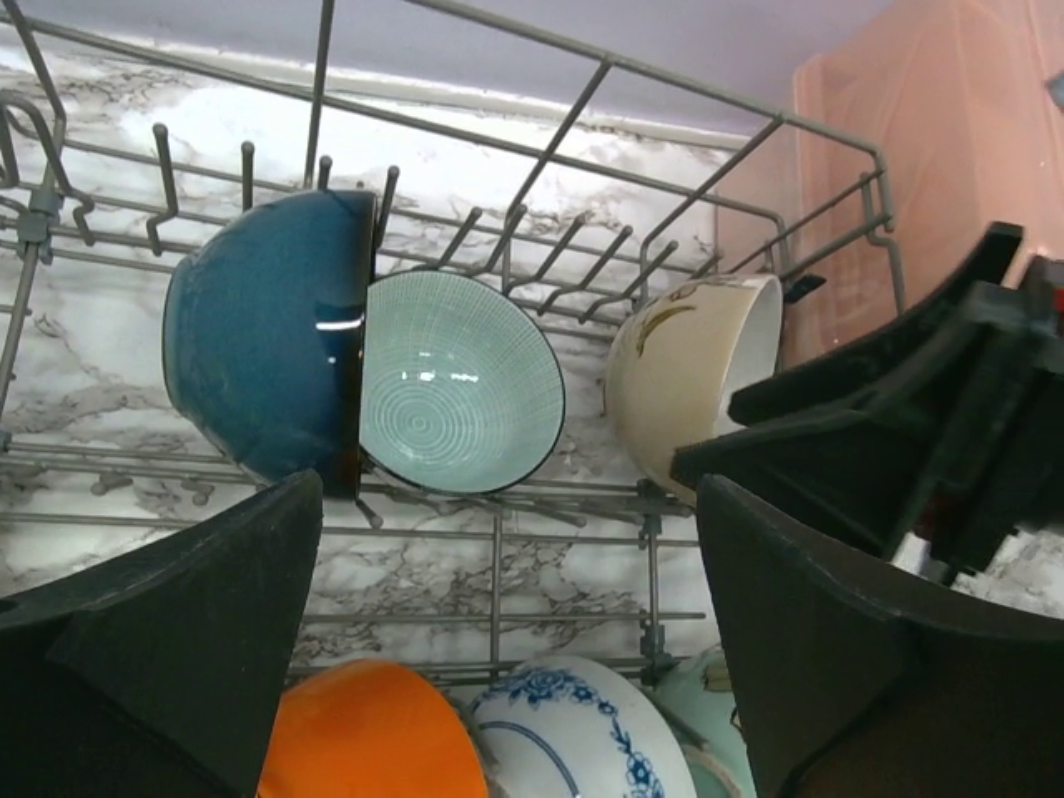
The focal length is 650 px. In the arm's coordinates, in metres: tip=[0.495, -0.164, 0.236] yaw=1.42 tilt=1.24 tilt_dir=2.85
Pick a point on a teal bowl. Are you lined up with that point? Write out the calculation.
Teal bowl: pixel (463, 389)
Spot straight below the gripper: (370, 570)
Gap right in the image ≈ 0.033 m
Gap up in the image ≈ 0.088 m
Image right, in the arm's axes = (cos(yaw), sin(yaw)) = (cos(1.42), sin(1.42)) = (0.150, 0.989)
Image up, in the arm's axes = (-sin(yaw), cos(yaw)) = (-0.989, 0.150)
Move = gap right × image right + gap up × image up = 0.033 × (0.150, 0.989) + 0.088 × (-0.989, 0.150) = (-0.082, 0.046) m
New position = tip + move = (0.495, -0.164) + (-0.082, 0.046) = (0.413, -0.118) m
Distance to move = √((-0.082)² + 0.046²) = 0.094 m
Lined up (within 0.02 m)? 0.094 ≥ 0.02, so no
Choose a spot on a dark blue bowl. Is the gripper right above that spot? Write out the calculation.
Dark blue bowl: pixel (263, 316)
Spot straight below the gripper: (370, 570)
Gap right in the image ≈ -0.060 m
Gap up in the image ≈ 0.065 m
Image right, in the arm's axes = (cos(yaw), sin(yaw)) = (cos(1.42), sin(1.42)) = (0.150, 0.989)
Image up, in the arm's axes = (-sin(yaw), cos(yaw)) = (-0.989, 0.150)
Move = gap right × image right + gap up × image up = -0.060 × (0.150, 0.989) + 0.065 × (-0.989, 0.150) = (-0.073, -0.050) m
New position = tip + move = (0.495, -0.164) + (-0.073, -0.050) = (0.422, -0.214) m
Distance to move = √((-0.073)² + (-0.050)²) = 0.088 m
Lined up (within 0.02 m)? 0.088 ≥ 0.02, so no
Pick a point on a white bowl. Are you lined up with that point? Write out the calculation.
White bowl: pixel (567, 727)
Spot straight below the gripper: (370, 570)
Gap right in the image ≈ 0.061 m
Gap up in the image ≈ -0.064 m
Image right, in the arm's axes = (cos(yaw), sin(yaw)) = (cos(1.42), sin(1.42)) = (0.150, 0.989)
Image up, in the arm's axes = (-sin(yaw), cos(yaw)) = (-0.989, 0.150)
Move = gap right × image right + gap up × image up = 0.061 × (0.150, 0.989) + (-0.064) × (-0.989, 0.150) = (0.072, 0.051) m
New position = tip + move = (0.495, -0.164) + (0.072, 0.051) = (0.567, -0.113) m
Distance to move = √(0.072² + 0.051²) = 0.088 m
Lined up (within 0.02 m)? 0.088 ≥ 0.02, so no
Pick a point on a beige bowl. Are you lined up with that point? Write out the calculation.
Beige bowl: pixel (704, 341)
Spot straight below the gripper: (370, 570)
Gap right in the image ≈ 0.108 m
Gap up in the image ≈ 0.084 m
Image right, in the arm's axes = (cos(yaw), sin(yaw)) = (cos(1.42), sin(1.42)) = (0.150, 0.989)
Image up, in the arm's axes = (-sin(yaw), cos(yaw)) = (-0.989, 0.150)
Move = gap right × image right + gap up × image up = 0.108 × (0.150, 0.989) + 0.084 × (-0.989, 0.150) = (-0.067, 0.119) m
New position = tip + move = (0.495, -0.164) + (-0.067, 0.119) = (0.428, -0.045) m
Distance to move = √((-0.067)² + 0.119²) = 0.137 m
Lined up (within 0.02 m)? 0.137 ≥ 0.02, so no
